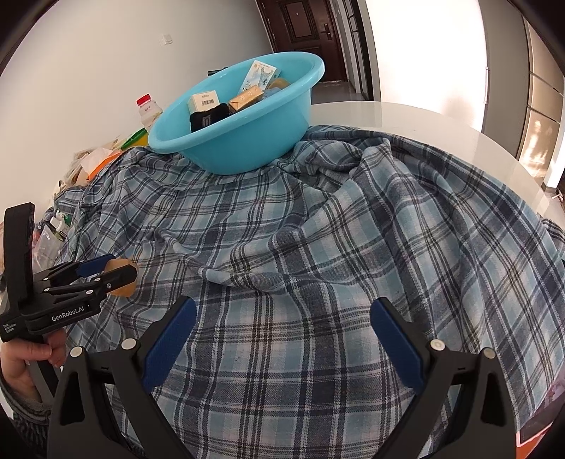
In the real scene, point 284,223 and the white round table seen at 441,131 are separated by 0.37 metres, point to point.
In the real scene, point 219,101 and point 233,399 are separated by 0.50 metres, point to point.
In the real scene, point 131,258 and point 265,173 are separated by 0.24 metres, point to point.
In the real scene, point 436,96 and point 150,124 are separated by 1.77 metres, point to point.
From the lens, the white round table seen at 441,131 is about 0.30 metres away.
